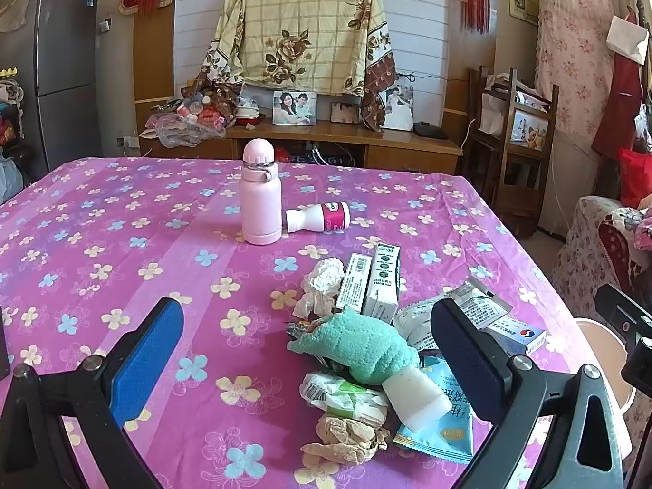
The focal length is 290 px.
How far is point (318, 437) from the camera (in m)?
0.207
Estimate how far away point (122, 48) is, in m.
1.520
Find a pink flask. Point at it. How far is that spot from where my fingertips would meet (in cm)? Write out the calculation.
Where the fingertips would meet: pixel (304, 293), depth ≈ 13.1 cm
Pink flask: pixel (259, 185), depth ≈ 43.4 cm
Forward = object depth − fingertip depth = 43.4 − 13.1 = 30.3 cm
Right of the fingertips ≈ -6.8 cm
Down from the fingertips ≈ -8.2 cm
Straight-line distance = √(forward² + right² + down²) = √(30.3² + (-6.8)² + (-8.2)²) = 32.1 cm
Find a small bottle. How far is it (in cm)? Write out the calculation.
Position in the image: (320, 217)
Opposite edges: (286, 221), (349, 214)
Size in the image = √((349 − 286)² + (221 − 214)²) = 63 px
Physical size ≈ 10.9 cm
Distance = focal length × physical size ÷ size in the image = 290 × 10.9 ÷ 63 = 50.2 cm
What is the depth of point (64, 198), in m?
0.613
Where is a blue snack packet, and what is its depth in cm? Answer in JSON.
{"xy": [446, 438], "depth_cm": 17.6}
